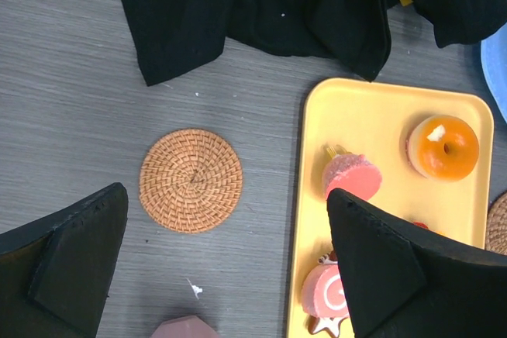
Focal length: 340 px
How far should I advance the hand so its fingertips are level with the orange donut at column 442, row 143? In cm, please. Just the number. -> 13.8
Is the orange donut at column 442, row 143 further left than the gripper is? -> nope
